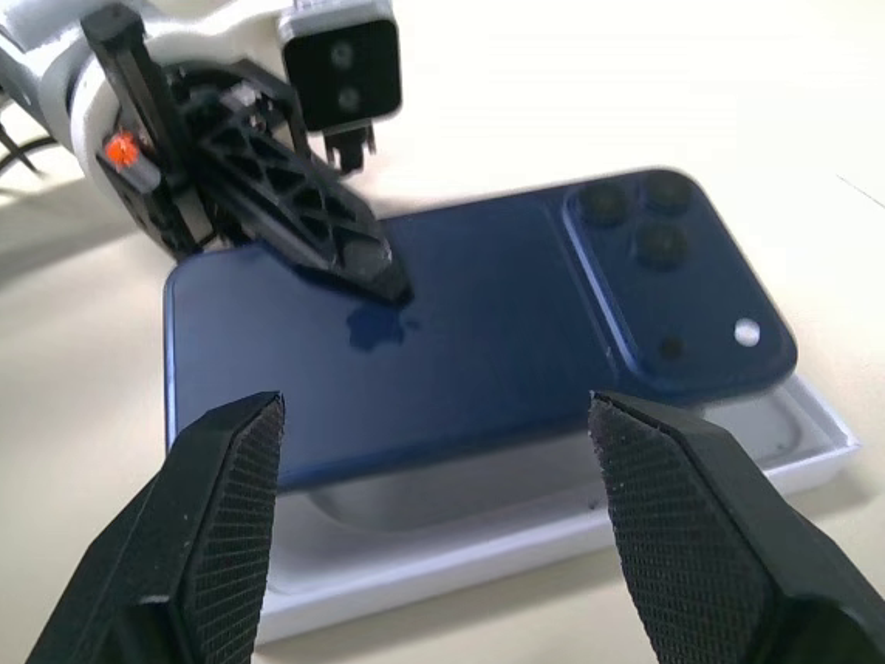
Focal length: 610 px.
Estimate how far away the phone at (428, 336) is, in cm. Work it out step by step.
Physical size ≈ 15.8 cm
Edges: (166, 388), (752, 274)
Size in pixels = √((752 − 166)² + (388 − 274)²) = 597 px
Distance from the camera = focal length × physical size / size in pixels = 610 × 15.8 / 597 = 16.1 cm
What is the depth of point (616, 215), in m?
0.173
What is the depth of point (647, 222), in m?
0.174
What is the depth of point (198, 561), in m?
0.061
